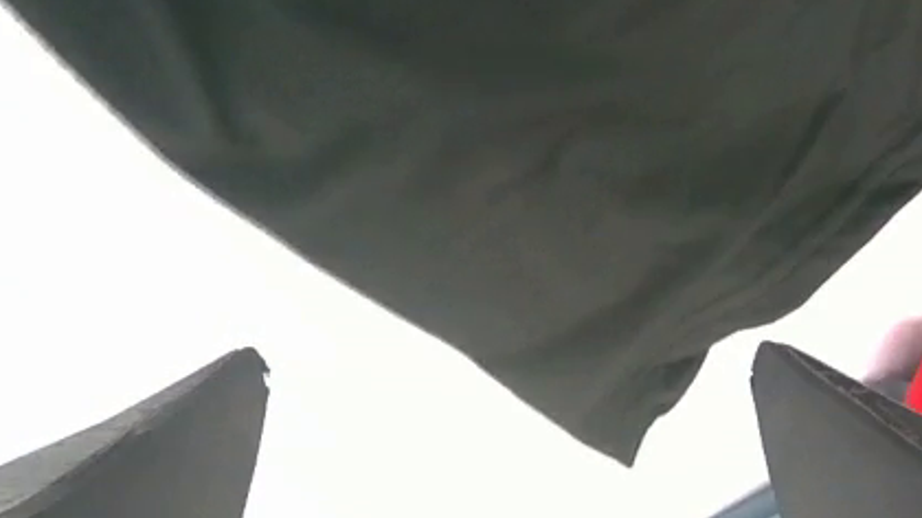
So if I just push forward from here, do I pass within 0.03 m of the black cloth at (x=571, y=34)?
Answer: Yes.
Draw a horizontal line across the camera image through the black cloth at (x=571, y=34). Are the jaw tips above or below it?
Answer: Below.
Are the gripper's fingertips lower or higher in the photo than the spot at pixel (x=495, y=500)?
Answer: Higher.
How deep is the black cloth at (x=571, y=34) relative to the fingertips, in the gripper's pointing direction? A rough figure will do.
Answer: Around 10 cm.
